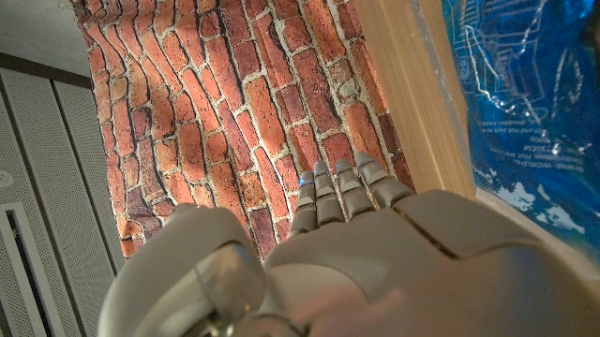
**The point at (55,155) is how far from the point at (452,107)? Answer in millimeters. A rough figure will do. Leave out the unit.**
1596

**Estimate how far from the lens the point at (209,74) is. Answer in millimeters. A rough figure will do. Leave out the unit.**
567

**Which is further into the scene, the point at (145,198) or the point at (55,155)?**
point at (55,155)

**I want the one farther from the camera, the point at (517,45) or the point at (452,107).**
point at (452,107)

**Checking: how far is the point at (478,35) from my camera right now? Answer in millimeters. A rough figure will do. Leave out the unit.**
142

